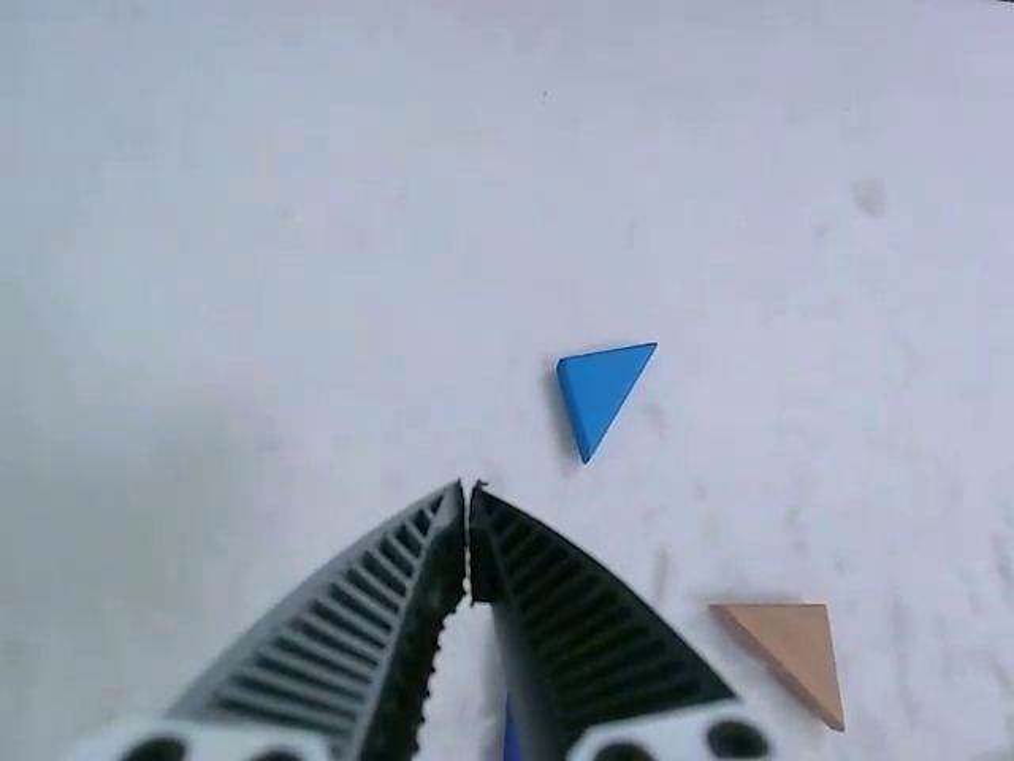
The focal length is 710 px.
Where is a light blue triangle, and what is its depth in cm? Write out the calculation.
Pixel: (602, 395)
Edges: (556, 366), (622, 405)
Span in pixels = sqrt((622 - 556)^2 + (405 - 366)^2) = 77 px
Real span: about 2.3 cm
Distance from the camera = focal length * real span / span in pixels = 710 * 2.3 / 77 = 21.2 cm
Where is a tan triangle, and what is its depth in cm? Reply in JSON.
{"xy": [791, 652], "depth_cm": 20.0}
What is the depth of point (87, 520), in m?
0.19
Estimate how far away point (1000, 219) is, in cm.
27.7
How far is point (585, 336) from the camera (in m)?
0.23
